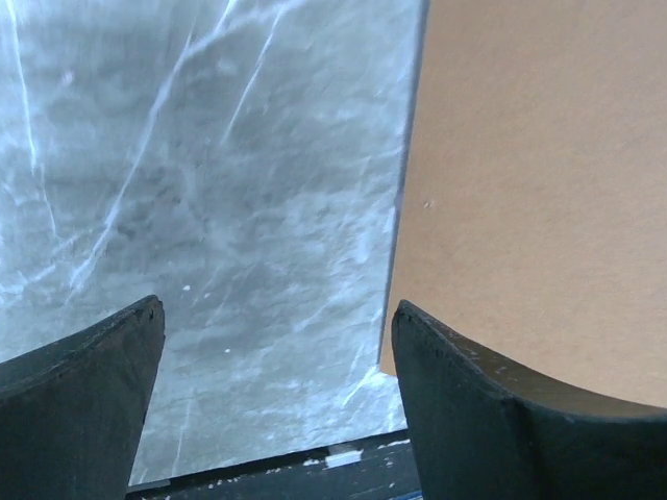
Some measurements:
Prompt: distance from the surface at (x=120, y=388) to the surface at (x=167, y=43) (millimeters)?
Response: 128 mm

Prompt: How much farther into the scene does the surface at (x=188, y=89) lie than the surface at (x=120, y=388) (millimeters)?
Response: 69 mm

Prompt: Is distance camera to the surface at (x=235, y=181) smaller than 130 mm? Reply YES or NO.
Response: NO

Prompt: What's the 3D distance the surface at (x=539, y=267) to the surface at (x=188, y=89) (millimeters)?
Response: 251 mm

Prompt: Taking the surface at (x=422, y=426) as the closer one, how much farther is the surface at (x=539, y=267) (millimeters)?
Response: 198 mm

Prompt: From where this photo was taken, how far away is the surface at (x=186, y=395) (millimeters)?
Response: 228 mm

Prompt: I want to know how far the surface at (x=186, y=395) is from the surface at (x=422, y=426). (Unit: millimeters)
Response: 154 mm

